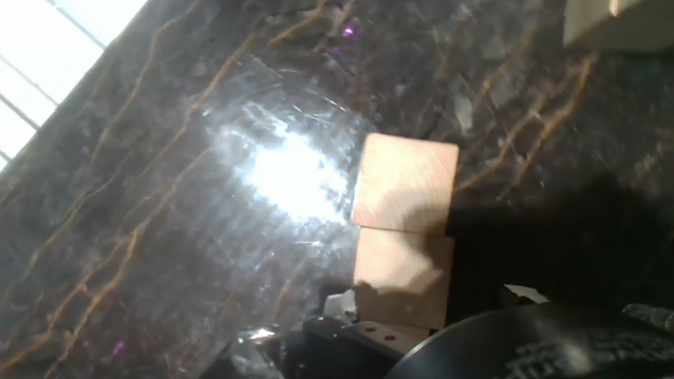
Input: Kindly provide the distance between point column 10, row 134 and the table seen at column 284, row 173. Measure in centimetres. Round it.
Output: About 17 centimetres, straight-line.
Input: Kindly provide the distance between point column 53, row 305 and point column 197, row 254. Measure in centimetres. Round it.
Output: About 9 centimetres, straight-line.
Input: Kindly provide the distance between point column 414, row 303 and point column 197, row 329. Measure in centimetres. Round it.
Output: About 14 centimetres, straight-line.
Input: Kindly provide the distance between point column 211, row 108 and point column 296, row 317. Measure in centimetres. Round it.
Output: About 14 centimetres, straight-line.
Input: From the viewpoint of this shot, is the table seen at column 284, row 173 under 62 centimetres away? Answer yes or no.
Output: yes
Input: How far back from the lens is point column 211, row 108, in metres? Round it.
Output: 0.30 metres from the camera.
